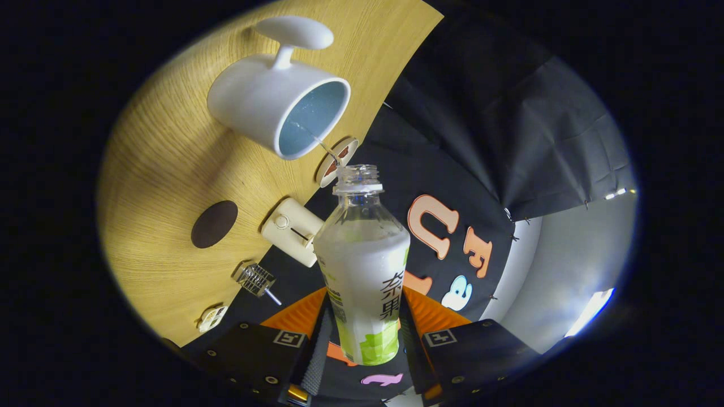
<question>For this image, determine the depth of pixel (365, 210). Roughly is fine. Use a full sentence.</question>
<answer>Pixel (365, 210) is at a depth of 10 cm.</answer>
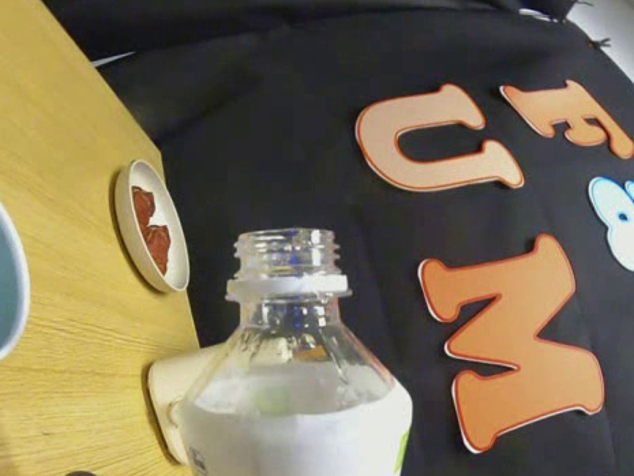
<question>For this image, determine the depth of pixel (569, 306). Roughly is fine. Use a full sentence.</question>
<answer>Pixel (569, 306) is at a depth of 67 cm.</answer>
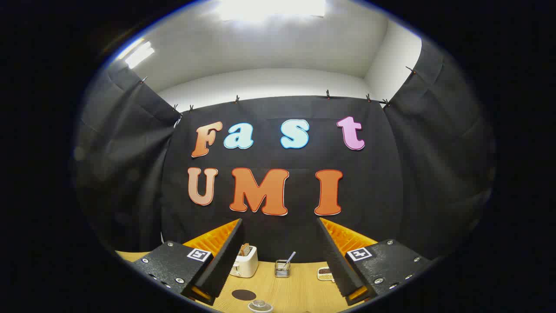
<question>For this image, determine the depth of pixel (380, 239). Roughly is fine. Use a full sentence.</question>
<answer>Pixel (380, 239) is at a depth of 56 cm.</answer>
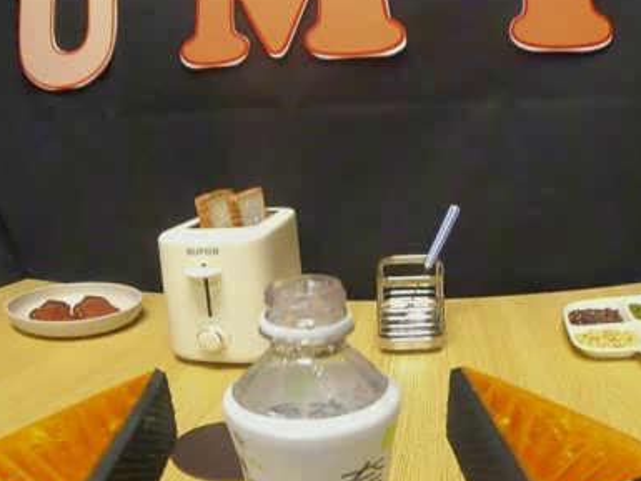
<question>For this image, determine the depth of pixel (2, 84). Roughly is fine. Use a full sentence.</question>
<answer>Pixel (2, 84) is at a depth of 87 cm.</answer>
